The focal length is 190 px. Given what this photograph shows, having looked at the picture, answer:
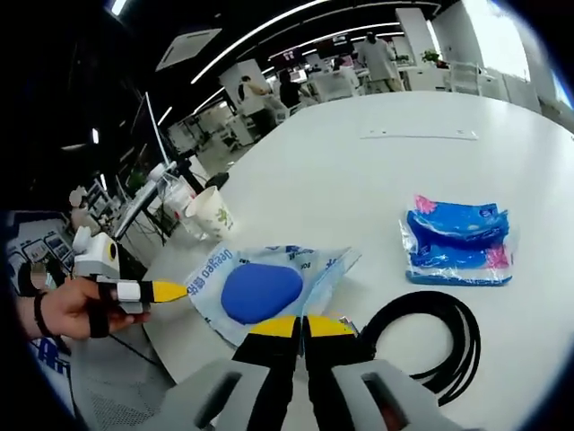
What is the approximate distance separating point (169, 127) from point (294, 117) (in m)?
4.69

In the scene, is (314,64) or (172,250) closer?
(172,250)

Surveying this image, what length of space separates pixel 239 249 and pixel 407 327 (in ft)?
0.84

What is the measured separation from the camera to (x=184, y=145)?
13.075ft

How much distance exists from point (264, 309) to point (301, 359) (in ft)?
0.20

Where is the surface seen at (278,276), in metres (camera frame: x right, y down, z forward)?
(-0.020, 0.055, 0.199)

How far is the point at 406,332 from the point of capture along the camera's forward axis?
0.12m

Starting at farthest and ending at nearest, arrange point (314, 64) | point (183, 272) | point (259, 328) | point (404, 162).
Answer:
point (314, 64) > point (183, 272) > point (404, 162) > point (259, 328)

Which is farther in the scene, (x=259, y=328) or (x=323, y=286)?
(x=323, y=286)

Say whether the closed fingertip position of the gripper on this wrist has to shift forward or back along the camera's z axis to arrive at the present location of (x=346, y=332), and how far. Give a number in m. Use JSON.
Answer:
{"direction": "back", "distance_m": 0.049}

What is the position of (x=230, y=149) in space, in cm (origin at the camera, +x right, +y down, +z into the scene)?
(-151.8, -173.9, 393.8)

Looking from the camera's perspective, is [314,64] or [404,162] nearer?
[404,162]

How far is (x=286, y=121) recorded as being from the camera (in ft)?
2.78

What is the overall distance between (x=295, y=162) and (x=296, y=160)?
1.5 cm

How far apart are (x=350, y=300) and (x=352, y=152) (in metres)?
0.31

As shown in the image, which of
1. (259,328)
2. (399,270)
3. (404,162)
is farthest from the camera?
(404,162)

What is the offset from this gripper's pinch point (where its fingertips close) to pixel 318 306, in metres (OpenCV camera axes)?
(0.005, 0.004, 0.001)

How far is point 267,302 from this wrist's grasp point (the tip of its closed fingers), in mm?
64

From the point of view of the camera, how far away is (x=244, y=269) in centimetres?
22.4

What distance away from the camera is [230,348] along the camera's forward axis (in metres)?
0.17

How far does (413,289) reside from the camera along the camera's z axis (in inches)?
5.80

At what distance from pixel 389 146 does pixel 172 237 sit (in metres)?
0.58

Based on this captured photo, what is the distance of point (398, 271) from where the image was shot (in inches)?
6.59

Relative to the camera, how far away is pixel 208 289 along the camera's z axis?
0.717 feet

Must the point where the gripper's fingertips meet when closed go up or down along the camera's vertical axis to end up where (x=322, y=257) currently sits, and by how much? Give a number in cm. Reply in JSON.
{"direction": "up", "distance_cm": 2.2}

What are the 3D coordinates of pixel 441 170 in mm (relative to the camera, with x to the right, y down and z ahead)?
(233, -88, 230)

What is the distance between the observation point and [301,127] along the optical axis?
2.140ft
